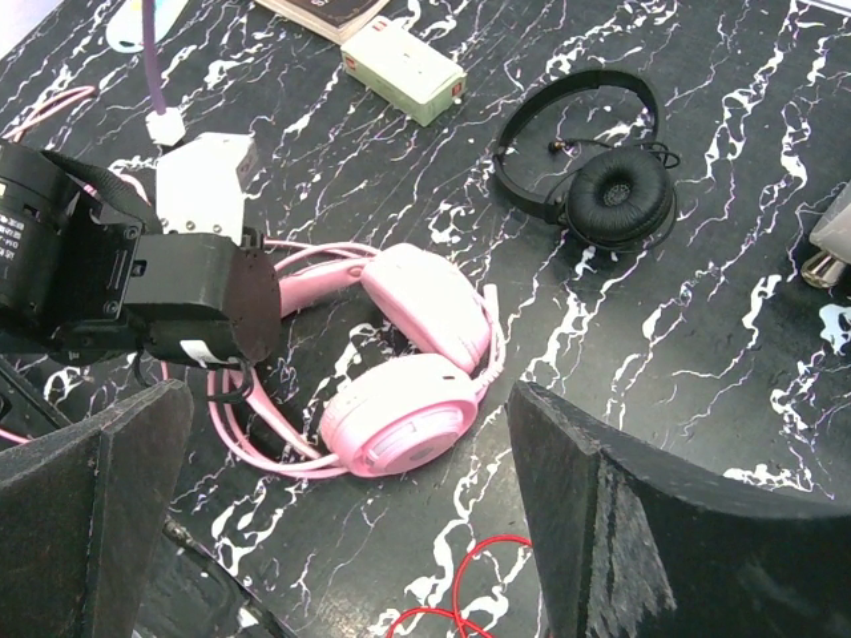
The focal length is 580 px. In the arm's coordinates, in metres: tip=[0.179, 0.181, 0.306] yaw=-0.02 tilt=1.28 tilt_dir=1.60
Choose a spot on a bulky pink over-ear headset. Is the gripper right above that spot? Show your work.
Bulky pink over-ear headset: at (400, 415)
Going straight down, the gripper lands at: (433, 504)
Gap right in the image: about -0.010 m
Gap up in the image: about 0.044 m
Image right, in the arm's axes = (cos(yaw), sin(yaw)) = (cos(-0.02), sin(-0.02)) = (1.000, -0.020)
Image up, in the arm's axes = (-sin(yaw), cos(yaw)) = (0.020, 1.000)
Move = gap right * image right + gap up * image up = -0.010 * (1.000, -0.020) + 0.044 * (0.020, 1.000) = (-0.009, 0.044) m
Target = tip + move = (0.179, 0.181) + (-0.009, 0.044) = (0.170, 0.225) m
Distance to move = sqrt((-0.009)^2 + 0.044^2) = 0.045 m
Lined up (within 0.02 m)? 0.045 >= 0.02, so no
